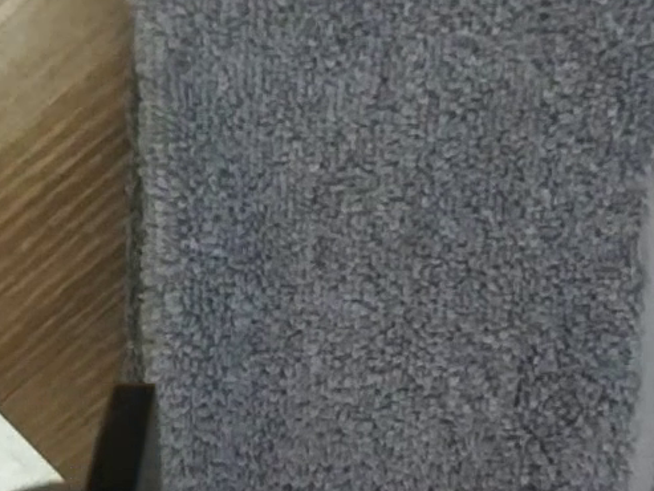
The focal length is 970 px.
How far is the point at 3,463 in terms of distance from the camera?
0.942 m

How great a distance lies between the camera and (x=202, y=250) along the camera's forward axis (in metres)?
0.252

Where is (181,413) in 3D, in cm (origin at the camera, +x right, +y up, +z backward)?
(-3.9, -4.4, -25.2)

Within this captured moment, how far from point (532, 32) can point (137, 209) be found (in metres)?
0.110

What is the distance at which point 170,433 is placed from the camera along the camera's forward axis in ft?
0.826

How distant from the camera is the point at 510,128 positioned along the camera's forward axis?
0.846 feet

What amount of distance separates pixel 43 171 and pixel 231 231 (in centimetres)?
5.2

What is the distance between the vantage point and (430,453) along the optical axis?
27.0 centimetres

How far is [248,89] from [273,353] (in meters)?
0.069

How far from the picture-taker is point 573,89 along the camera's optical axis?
0.256 meters

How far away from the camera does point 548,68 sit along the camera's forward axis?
0.837ft

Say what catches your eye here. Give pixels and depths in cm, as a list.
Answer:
- towel [407, 231]: 26.1 cm

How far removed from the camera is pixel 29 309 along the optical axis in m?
0.257

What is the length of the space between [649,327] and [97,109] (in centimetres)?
15.8

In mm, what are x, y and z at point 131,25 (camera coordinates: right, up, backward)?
(-48, 54, -242)
